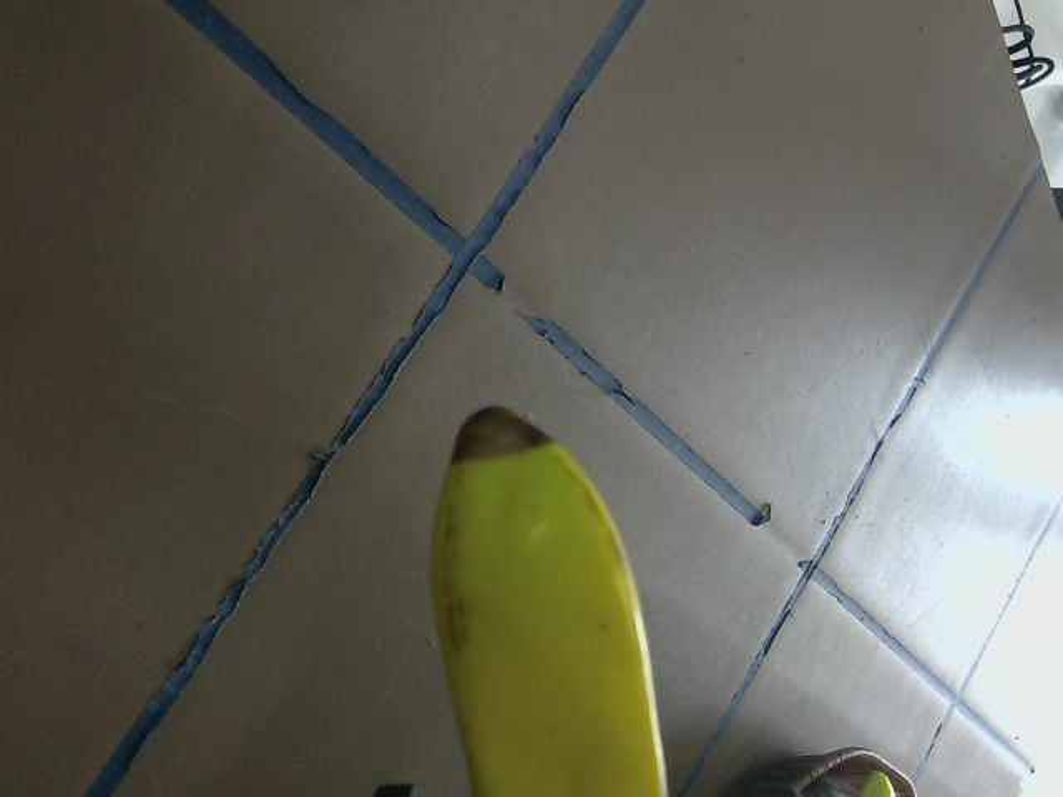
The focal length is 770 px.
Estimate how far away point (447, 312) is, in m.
0.351
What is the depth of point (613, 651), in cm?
11.5
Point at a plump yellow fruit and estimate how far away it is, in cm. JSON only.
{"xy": [533, 588], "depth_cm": 11.2}
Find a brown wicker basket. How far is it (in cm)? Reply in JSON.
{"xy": [788, 772], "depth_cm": 60.4}
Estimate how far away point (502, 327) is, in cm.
37.1
